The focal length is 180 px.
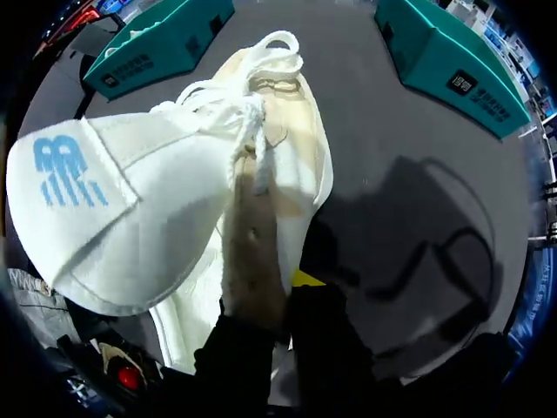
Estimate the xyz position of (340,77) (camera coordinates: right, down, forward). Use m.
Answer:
(0.097, -0.200, 0.237)

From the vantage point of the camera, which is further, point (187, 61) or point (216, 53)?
point (216, 53)

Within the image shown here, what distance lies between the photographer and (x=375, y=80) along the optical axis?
23.1cm

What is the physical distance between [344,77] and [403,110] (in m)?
0.109

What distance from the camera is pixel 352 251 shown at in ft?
0.679

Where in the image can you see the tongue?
[78,217]

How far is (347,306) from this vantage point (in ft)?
0.649

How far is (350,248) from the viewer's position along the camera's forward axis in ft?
0.681

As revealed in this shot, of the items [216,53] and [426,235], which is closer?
[426,235]

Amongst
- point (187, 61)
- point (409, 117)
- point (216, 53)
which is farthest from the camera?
point (216, 53)

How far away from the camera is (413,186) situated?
8.11 inches

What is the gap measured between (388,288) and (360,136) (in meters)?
0.209

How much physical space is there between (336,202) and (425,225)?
0.139 m

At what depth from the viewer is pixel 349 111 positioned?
0.228m

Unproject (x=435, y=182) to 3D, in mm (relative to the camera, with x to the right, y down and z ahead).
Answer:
(231, -28, 202)

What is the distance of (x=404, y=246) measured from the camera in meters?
0.199

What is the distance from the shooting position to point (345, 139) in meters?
0.224

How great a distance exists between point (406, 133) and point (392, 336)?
306 millimetres
